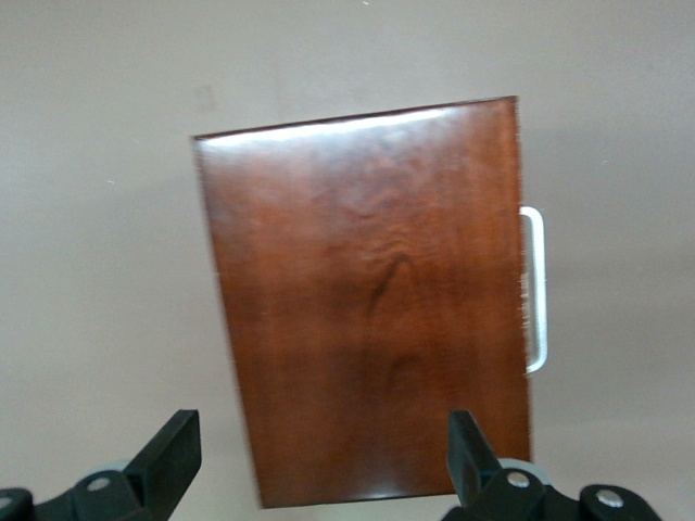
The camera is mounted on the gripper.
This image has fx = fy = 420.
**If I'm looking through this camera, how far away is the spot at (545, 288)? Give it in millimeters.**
It's roughly 556 millimeters from the lens.

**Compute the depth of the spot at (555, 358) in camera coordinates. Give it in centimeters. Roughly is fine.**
Maybe 57 centimeters.

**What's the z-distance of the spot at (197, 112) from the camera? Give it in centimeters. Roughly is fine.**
Roughly 53 centimeters from the viewpoint.

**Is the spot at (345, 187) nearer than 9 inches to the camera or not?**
no

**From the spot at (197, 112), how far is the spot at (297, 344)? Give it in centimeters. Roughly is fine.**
Roughly 35 centimeters.

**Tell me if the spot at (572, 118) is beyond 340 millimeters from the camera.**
yes

